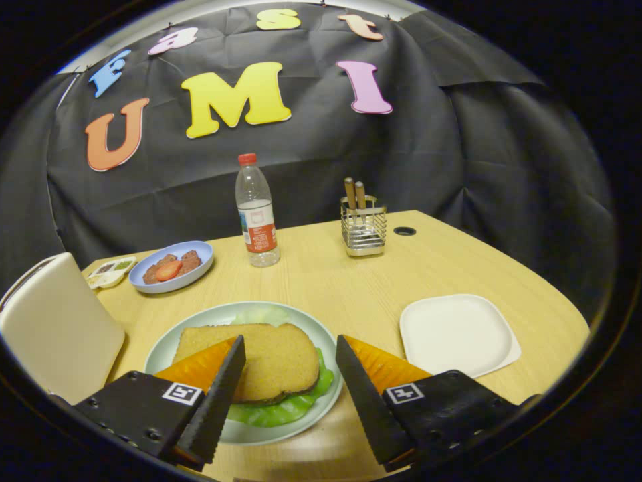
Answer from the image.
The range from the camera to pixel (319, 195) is 73.3 centimetres.
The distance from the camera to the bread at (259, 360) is 13.6 centimetres.
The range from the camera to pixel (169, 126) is 49.4 centimetres.
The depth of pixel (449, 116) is 65.5 centimetres.
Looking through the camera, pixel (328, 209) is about 75.9 centimetres away.
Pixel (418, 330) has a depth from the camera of 20.6 centimetres.
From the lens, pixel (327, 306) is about 27.9 centimetres away.
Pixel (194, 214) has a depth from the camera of 63.2 centimetres.
